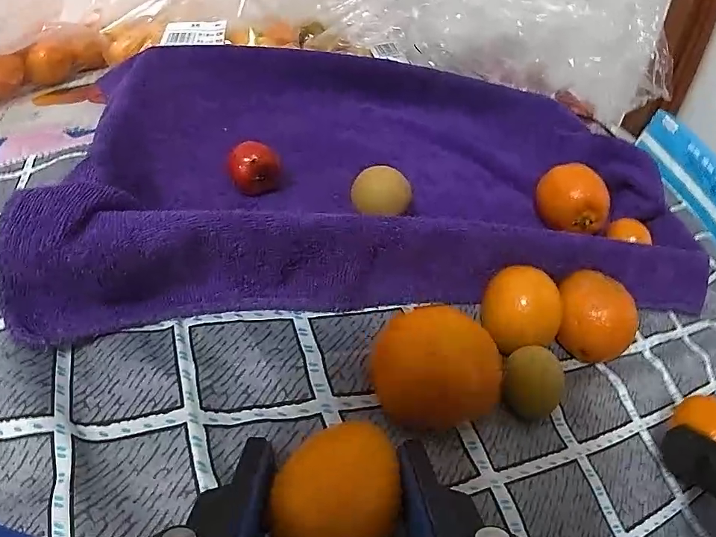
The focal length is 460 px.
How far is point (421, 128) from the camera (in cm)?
28.0
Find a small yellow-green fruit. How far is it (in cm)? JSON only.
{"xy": [533, 382], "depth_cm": 14.3}
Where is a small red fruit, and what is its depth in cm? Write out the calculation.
Pixel: (256, 169)
Opposite edges: (230, 175), (279, 158)
Apparent size = √((279 − 230)² + (175 − 158)²) = 52 px
Actual size ≈ 2.2 cm
Depth = focal length × actual size ÷ apparent size = 460 × 2.2 ÷ 52 = 19.5 cm
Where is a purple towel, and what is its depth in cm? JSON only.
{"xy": [148, 233], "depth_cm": 12.5}
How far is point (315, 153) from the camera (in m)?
0.236
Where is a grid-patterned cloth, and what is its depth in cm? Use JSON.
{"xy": [94, 445], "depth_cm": 11.4}
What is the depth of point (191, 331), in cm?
14.8
